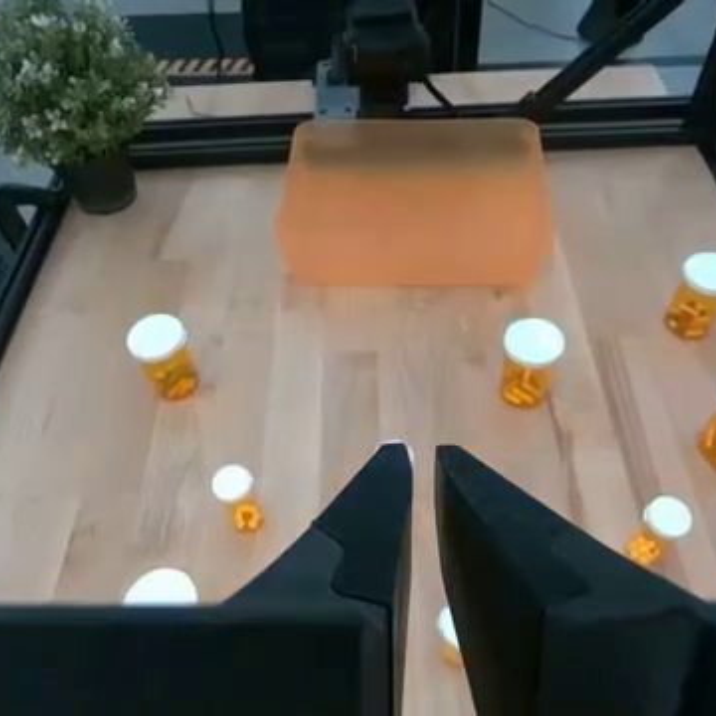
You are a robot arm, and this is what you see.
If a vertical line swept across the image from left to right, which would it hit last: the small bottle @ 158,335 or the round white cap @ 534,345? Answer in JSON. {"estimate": "the round white cap"}
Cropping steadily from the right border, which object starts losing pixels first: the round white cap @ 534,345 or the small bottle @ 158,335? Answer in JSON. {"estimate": "the round white cap"}
